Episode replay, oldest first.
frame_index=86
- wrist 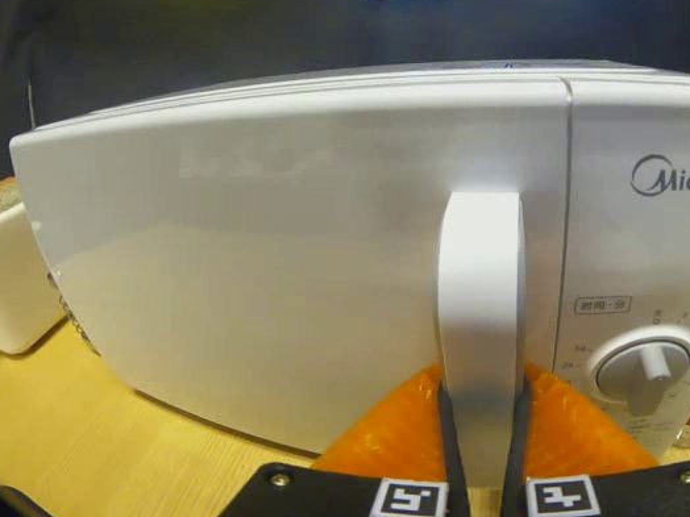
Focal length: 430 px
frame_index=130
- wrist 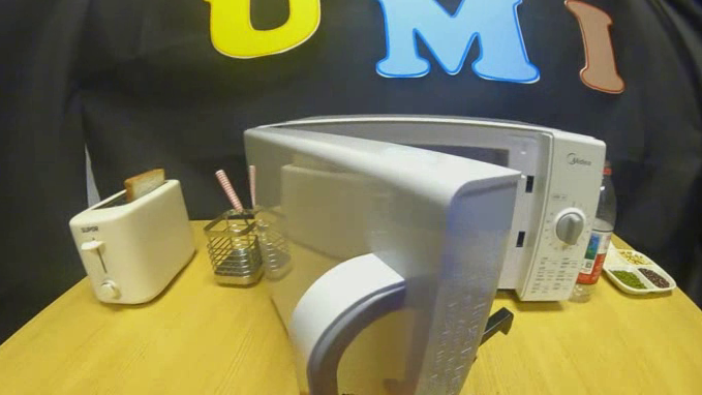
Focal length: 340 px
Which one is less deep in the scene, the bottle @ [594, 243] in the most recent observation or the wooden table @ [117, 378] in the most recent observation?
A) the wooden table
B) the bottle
A) the wooden table
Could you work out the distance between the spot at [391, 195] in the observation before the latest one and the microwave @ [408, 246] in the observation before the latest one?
1.8 centimeters
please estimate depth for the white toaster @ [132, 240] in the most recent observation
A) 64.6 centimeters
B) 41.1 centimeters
B) 41.1 centimeters
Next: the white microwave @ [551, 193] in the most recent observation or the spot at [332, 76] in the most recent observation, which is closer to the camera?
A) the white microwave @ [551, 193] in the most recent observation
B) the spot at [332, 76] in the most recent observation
A) the white microwave @ [551, 193] in the most recent observation
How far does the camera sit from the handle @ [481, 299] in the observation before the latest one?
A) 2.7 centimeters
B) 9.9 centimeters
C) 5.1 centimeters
B) 9.9 centimeters
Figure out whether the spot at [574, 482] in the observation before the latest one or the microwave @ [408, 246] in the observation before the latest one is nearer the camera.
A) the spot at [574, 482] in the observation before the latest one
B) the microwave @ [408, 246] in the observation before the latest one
A) the spot at [574, 482] in the observation before the latest one
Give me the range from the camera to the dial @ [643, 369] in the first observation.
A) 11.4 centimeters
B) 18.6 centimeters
A) 11.4 centimeters
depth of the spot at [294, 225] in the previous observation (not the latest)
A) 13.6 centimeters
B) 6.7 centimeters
A) 13.6 centimeters
